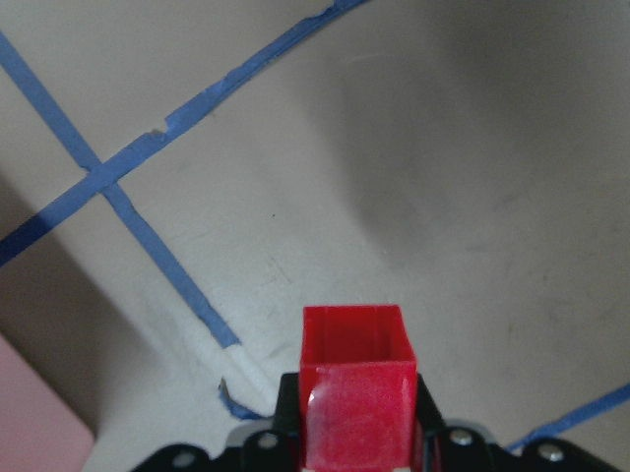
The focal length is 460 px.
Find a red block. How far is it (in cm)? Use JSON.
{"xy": [372, 353], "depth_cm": 14.4}
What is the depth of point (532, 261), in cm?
21.9
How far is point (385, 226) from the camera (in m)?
0.22
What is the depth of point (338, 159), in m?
0.21
